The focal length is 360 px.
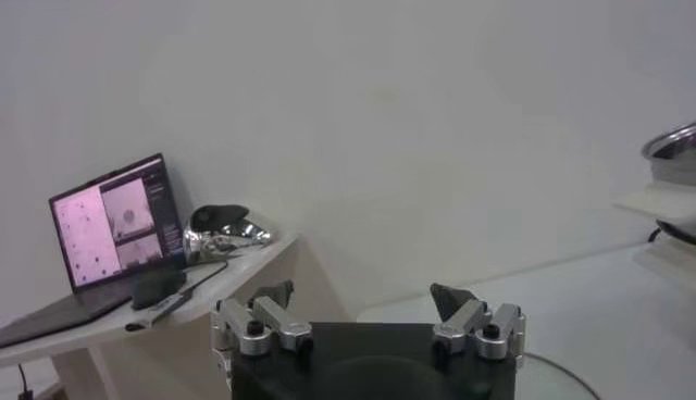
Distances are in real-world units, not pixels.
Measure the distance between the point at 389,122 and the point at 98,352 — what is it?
98.6cm

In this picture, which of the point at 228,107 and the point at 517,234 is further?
the point at 228,107

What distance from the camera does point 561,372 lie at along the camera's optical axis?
413 mm

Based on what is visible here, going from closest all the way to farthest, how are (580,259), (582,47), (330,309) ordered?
1. (582,47)
2. (580,259)
3. (330,309)

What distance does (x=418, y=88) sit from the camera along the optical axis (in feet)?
2.177

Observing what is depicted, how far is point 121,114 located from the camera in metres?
0.822

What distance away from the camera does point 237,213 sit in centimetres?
71.6

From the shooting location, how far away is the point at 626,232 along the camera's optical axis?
24.59 inches

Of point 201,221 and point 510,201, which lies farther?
point 201,221

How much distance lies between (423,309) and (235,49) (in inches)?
25.11

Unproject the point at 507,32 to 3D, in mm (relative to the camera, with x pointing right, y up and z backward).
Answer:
(272, 292, -612)

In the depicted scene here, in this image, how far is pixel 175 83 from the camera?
775 mm

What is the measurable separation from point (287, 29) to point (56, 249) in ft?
2.780

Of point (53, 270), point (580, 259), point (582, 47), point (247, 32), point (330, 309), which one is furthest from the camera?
point (53, 270)

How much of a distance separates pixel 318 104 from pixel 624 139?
549 mm

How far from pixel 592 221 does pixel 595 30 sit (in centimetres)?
32.2

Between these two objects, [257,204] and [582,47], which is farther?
[257,204]

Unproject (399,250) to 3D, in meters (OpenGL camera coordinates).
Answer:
(0.101, -0.099, -0.730)

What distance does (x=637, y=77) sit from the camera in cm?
58.1

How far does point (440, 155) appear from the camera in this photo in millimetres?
677

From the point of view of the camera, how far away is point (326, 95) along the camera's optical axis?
27.75 inches

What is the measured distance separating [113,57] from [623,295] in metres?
1.070

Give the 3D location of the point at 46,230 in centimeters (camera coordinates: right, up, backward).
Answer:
(-80.9, -7.8, -94.3)
